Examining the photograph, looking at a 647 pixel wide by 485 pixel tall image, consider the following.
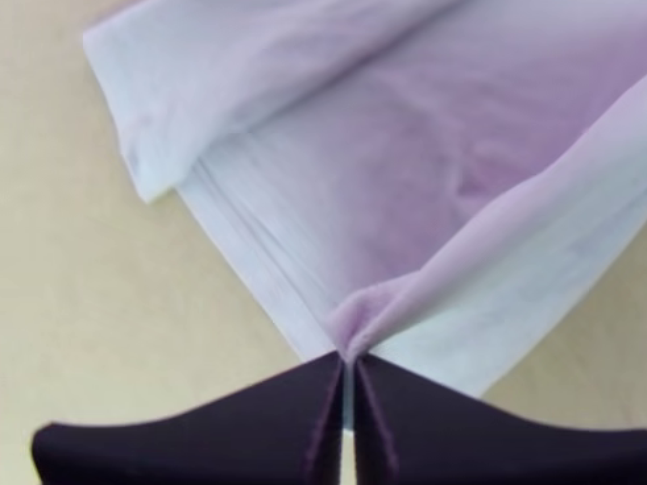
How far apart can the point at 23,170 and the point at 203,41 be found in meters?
0.13

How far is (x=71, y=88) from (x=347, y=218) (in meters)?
0.17

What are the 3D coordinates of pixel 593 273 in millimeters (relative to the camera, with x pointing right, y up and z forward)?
(156, -18, 231)

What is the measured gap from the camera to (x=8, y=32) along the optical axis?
0.740 feet

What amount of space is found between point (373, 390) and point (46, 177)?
223 mm

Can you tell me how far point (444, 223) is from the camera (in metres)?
0.23

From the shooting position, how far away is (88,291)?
0.690 ft

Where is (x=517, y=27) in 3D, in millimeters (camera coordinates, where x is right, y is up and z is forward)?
(120, 136, 245)

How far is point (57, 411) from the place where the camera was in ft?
0.66

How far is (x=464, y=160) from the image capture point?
0.23 m

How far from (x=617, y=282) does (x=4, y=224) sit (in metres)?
0.36

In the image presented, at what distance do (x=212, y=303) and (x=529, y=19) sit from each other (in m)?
0.26

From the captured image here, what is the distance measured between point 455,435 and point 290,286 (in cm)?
17.2

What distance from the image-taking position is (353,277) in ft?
0.72

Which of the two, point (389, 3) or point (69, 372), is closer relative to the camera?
point (69, 372)

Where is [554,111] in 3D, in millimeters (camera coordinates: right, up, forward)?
(137, 79, 240)

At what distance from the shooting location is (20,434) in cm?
19.6

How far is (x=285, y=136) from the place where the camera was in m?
0.23

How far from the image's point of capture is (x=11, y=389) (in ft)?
0.65

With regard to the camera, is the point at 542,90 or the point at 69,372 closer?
the point at 69,372
